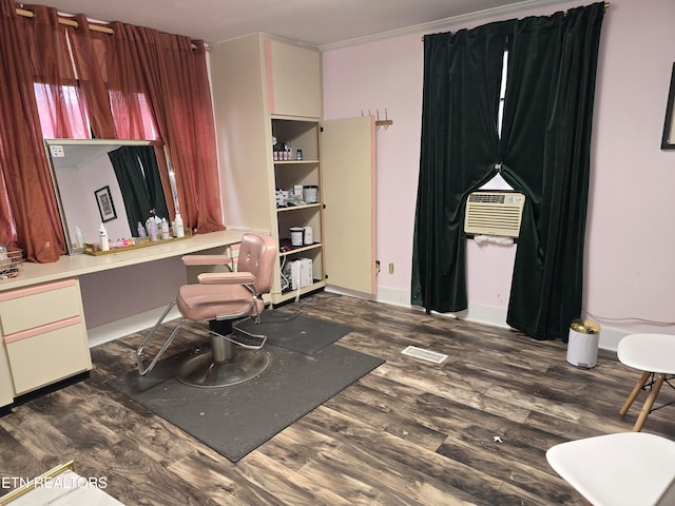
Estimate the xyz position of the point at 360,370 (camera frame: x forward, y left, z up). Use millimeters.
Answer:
(2752, -146, -757)

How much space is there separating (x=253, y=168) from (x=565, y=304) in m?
2.69

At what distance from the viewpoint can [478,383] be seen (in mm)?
2598

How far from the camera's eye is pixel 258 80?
3.49 meters

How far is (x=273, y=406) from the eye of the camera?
2367 mm

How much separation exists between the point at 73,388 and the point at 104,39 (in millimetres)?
2401

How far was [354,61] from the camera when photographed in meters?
3.85

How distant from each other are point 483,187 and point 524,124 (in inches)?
21.3

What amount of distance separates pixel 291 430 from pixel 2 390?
1.61 meters

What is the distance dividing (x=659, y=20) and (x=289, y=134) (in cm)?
301

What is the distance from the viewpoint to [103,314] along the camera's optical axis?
329cm

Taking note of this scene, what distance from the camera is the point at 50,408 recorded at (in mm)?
2410

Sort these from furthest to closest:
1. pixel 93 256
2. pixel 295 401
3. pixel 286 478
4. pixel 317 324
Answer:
1. pixel 317 324
2. pixel 93 256
3. pixel 295 401
4. pixel 286 478

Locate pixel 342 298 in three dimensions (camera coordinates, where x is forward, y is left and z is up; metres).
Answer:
(4.23, -0.05, -0.45)

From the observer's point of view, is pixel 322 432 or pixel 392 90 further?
pixel 392 90

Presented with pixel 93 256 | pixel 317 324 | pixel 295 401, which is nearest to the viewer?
pixel 295 401

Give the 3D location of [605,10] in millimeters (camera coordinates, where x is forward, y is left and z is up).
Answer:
(2678, -1682, 1524)

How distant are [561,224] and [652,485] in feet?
6.93

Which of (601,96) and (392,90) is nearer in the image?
(601,96)

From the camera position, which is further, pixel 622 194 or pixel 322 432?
pixel 622 194

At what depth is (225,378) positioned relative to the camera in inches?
104

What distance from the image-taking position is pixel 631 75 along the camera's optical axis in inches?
106

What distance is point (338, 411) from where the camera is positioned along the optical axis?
2328 mm
